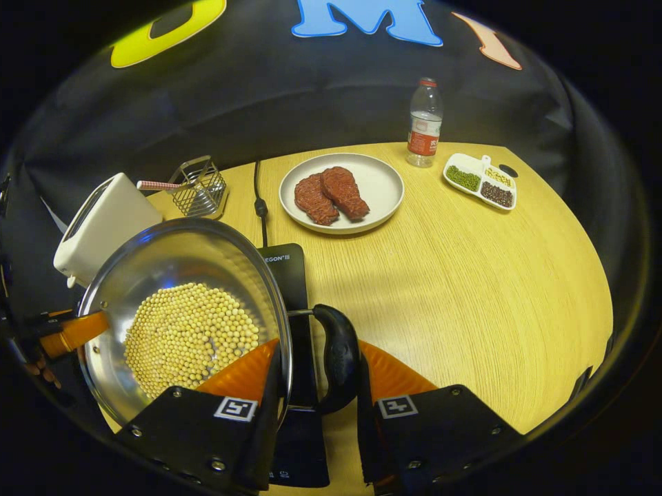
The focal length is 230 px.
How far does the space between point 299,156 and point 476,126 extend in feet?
1.671

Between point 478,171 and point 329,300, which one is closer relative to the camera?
point 329,300

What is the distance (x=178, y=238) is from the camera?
0.620 ft

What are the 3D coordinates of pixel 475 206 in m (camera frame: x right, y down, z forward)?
(0.268, -0.088, 0.340)

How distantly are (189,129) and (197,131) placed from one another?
22 mm

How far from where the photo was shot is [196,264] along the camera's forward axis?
20.4 centimetres

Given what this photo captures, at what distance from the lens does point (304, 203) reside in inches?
13.81

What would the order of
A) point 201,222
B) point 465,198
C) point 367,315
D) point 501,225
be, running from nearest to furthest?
1. point 201,222
2. point 367,315
3. point 501,225
4. point 465,198

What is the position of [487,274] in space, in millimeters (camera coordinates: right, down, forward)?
(229, 41, 263)

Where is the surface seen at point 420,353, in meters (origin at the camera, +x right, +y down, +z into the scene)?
(0.109, 0.139, 0.220)

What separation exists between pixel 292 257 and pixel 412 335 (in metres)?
0.177

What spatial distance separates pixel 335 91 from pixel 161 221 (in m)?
0.488

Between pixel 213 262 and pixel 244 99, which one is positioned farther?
pixel 244 99

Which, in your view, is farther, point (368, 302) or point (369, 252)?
point (369, 252)

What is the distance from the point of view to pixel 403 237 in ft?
1.051

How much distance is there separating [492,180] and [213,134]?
24.26 inches

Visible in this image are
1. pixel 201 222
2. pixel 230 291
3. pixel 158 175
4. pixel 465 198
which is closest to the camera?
pixel 201 222

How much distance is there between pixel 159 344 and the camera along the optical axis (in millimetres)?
167

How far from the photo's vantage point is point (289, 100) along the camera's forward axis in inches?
14.56

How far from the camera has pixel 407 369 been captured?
9.4 cm

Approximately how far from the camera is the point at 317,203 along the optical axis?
348 millimetres

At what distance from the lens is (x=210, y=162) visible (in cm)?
34.2

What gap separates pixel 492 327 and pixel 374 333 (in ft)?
0.543
